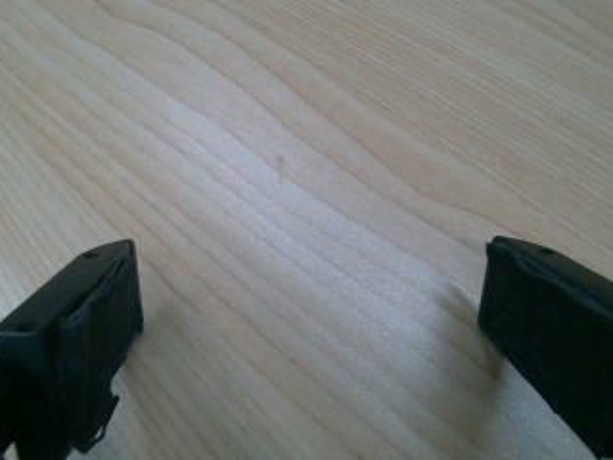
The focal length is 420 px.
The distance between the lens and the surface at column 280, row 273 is 4.2 inches.
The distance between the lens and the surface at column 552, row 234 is 4.7 inches.
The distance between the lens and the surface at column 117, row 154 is 4.8 inches.
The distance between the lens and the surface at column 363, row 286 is 4.3 inches.
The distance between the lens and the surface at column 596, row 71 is 6.0 inches.
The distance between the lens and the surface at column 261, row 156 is 4.9 inches.
